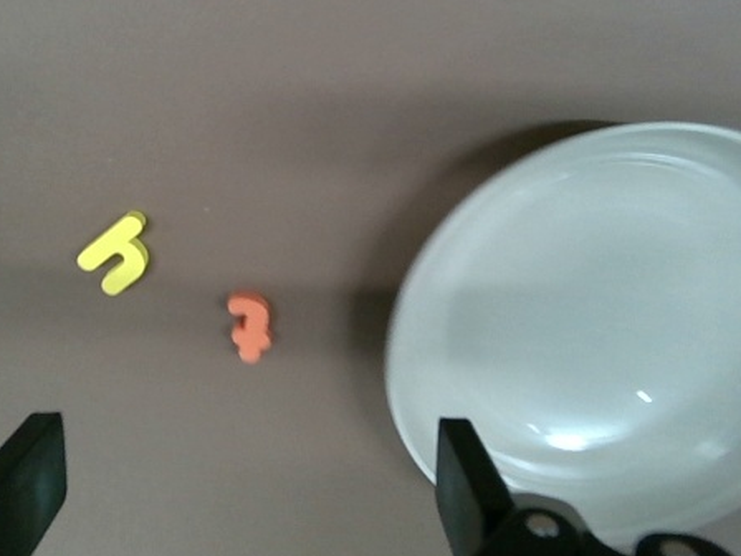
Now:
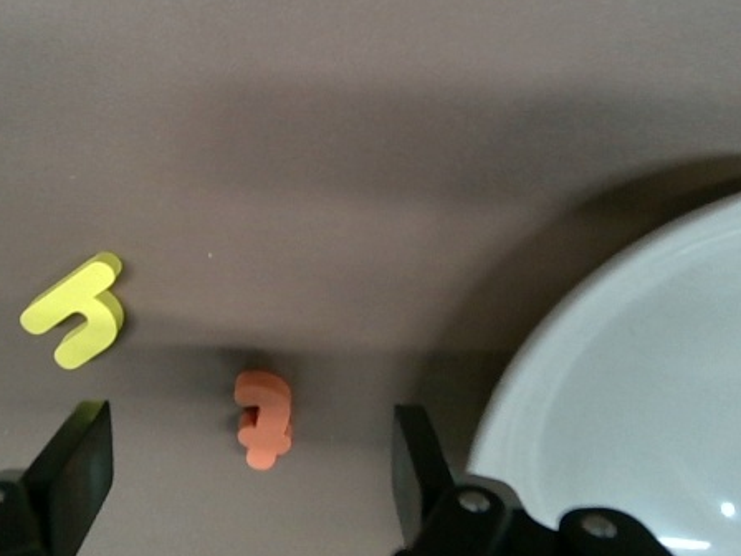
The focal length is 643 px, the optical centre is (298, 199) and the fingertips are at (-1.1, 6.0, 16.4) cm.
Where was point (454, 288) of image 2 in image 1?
[374, 226]
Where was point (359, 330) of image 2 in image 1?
[312, 260]
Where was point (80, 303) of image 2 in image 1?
[118, 247]
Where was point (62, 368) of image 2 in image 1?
[107, 294]
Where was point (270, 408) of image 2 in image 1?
[254, 315]
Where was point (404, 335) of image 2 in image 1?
[343, 262]
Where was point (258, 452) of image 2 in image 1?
[247, 349]
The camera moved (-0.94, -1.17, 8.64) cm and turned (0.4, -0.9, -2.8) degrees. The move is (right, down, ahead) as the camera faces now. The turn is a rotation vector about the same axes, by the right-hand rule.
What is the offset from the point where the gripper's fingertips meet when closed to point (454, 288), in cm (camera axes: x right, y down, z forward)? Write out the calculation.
Match in image 1: (374, 226)
Lens distortion: small
With the camera's turn undone = (374, 226) rotated by (-0.4, 0.9, 2.8) degrees = (383, 234)
Parallax in x = 383 − 454 = -71 px
Pixels from centre = 383 − 298 = 85 px
Depth = (focal length × move right − pixels from centre × move ahead) / parallax = (643 × (-0.94) − 85 × 8.64) / (-71) = (-604.42 − 734.4) / (-71) = -1338.82 / (-71) = 18.9 cm
Right of the camera = (x − centre x) × depth / focal length = (454 − 298) × 18.9 / 643 = 4.6 cm
Down from the camera = (y − centre y) × depth / focal length = (288 − 199) × 18.9 / 643 = 2.6 cm
Offset = (right, down, depth) − fingertips = (4.6, 2.6, 18.9) − (-1.1, 6.0, 16.4) = (5.7, -3.4, 2.5) cm
Between the fingers? no
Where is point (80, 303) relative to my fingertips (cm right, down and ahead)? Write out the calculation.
Match in image 1: (118, 247)
Lens distortion: small
With the camera's turn undone = (118, 247) rotated by (-0.4, 0.9, 2.8) degrees = (127, 243)
Parallax in y = 243 − 303 = -60 px
Pixels from centre = 243 − 199 = 44 px
Depth = (focal length × move down − pixels from centre × move ahead) / parallax = (643 × (-1.17) − 44 × 8.64) / (-60) = (-752.31 − 380.16) / (-60) = -1132.47 / (-60) = 18.9 cm
Right of the camera = (x − centre x) × depth / focal length = (80 − 298) × 18.9 / 643 = -6.4 cm
Down from the camera = (y − centre y) × depth / focal length = (303 − 199) × 18.9 / 643 = 3.1 cm
Offset = (right, down, depth) − fingertips = (-6.4, 3.1, 18.9) − (-1.1, 6.0, 16.4) = (-5.3, -2.9, 2.5) cm
Between the fingers? no
